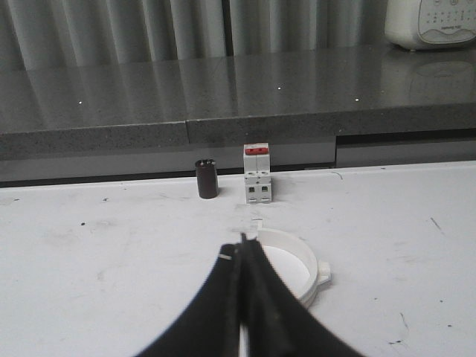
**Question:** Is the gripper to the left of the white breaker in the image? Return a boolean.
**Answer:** true

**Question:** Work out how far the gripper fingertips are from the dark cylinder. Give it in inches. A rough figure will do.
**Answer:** 15 inches

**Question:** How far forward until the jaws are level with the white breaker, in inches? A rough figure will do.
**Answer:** 15 inches

